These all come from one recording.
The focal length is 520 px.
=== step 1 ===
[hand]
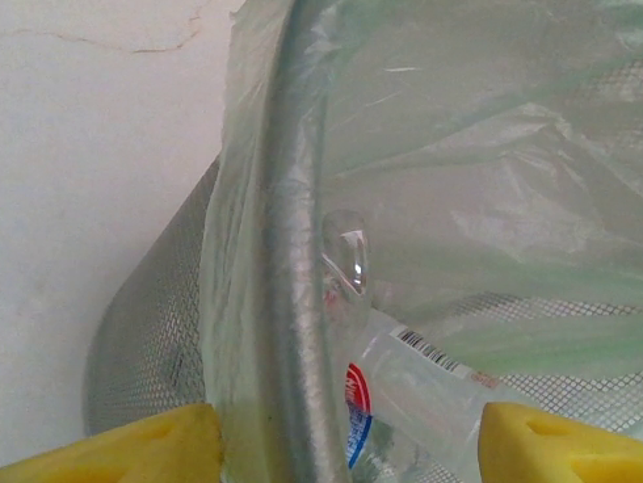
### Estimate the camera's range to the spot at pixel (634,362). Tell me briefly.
238 millimetres or so.

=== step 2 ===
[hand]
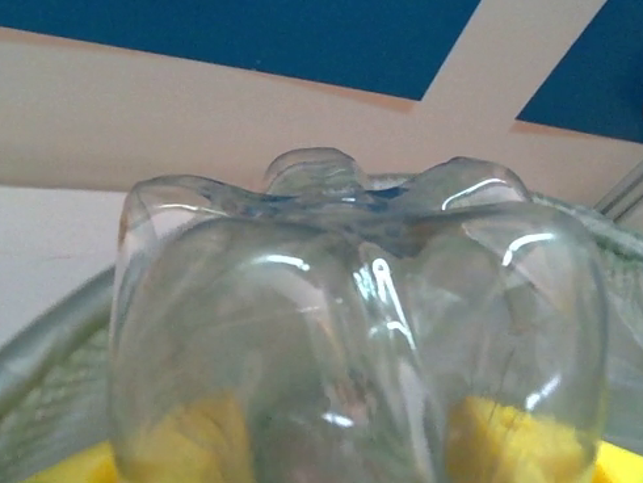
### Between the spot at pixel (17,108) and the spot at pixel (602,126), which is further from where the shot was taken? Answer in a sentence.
It's the spot at pixel (602,126).

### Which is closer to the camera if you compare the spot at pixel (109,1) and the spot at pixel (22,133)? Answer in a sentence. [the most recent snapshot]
The spot at pixel (109,1) is nearer.

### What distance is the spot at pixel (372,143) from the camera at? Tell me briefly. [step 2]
Depth: 518 millimetres.

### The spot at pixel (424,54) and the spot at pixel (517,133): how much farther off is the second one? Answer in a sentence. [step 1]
Depth difference is 43 millimetres.

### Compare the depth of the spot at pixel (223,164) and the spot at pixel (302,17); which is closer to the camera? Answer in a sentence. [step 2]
The spot at pixel (302,17) sits closer.

